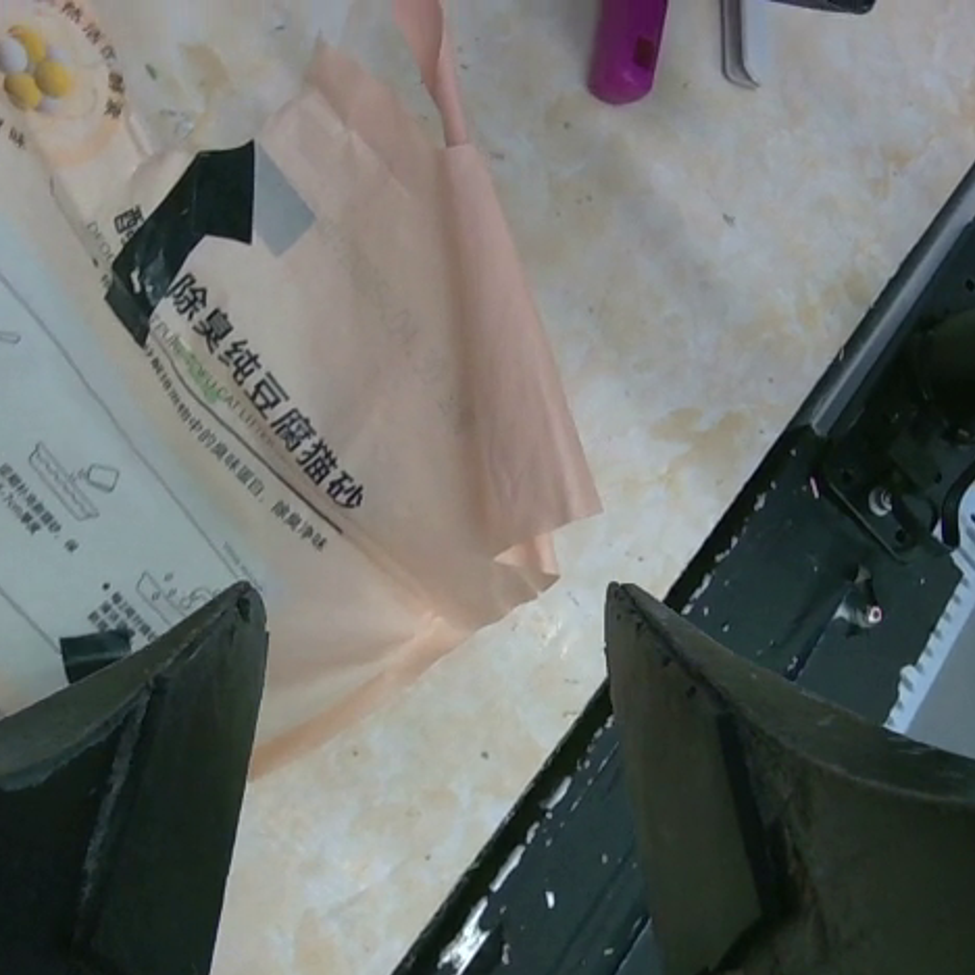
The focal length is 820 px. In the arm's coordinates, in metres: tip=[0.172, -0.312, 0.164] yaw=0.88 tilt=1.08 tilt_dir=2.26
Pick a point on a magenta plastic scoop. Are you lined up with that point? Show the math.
Magenta plastic scoop: pixel (626, 46)
Going straight down, the gripper lands at: (325, 623)
Error right in the picture: about 0.125 m
Error up in the picture: about 0.242 m
Picture right, in the arm's axes = (cos(yaw), sin(yaw)) = (cos(0.88), sin(0.88)) = (0.637, 0.771)
Picture up, in the arm's axes = (-sin(yaw), cos(yaw)) = (-0.771, 0.637)
Move = error right * picture right + error up * picture up = 0.125 * (0.637, 0.771) + 0.242 * (-0.771, 0.637) = (-0.107, 0.251) m
Target = tip + move = (0.172, -0.312) + (-0.107, 0.251) = (0.065, -0.061) m
Distance to move = sqrt((-0.107)^2 + 0.251^2) = 0.273 m
Lined up (within 0.02 m)? 0.273 >= 0.02, so no
